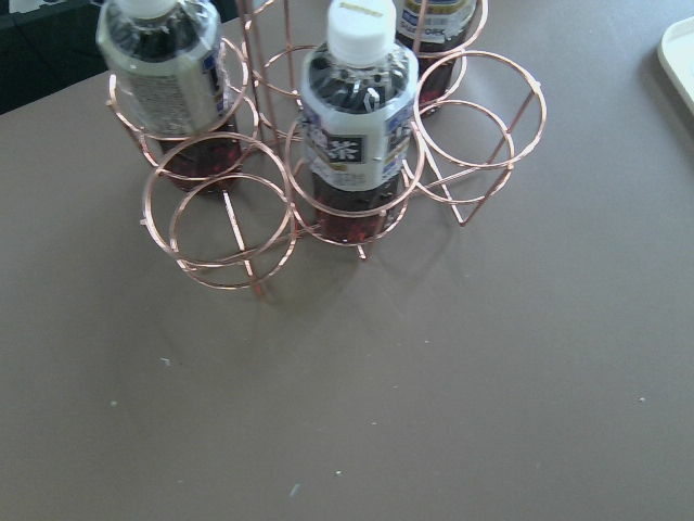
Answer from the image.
Would you say point column 293, row 58 is behind point column 167, row 288, depth-wise, from the camera's view? True or false?
true
How much distance lies between point column 297, row 236 and point column 293, row 58, point to point in meters? Use a full sentence.
A straight line from point column 297, row 236 to point column 293, row 58 would be 0.173 metres long.
does point column 542, row 154 sit closer to the lens than point column 274, row 360 does
True or false?
false
In this picture, how far from the camera is point column 673, row 455 in meters? Use a full sentence.
The distance between the lens and point column 673, row 455 is 0.386 metres.
